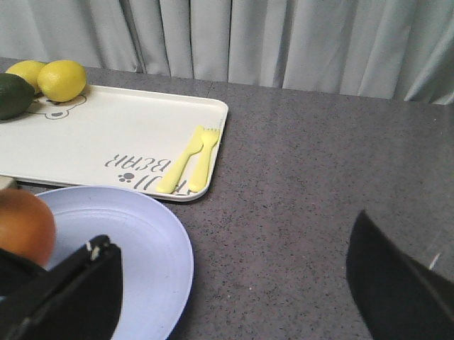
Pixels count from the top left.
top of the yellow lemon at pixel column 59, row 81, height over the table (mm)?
Approximately 65mm
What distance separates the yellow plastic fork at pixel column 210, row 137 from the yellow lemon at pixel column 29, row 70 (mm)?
Approximately 321mm
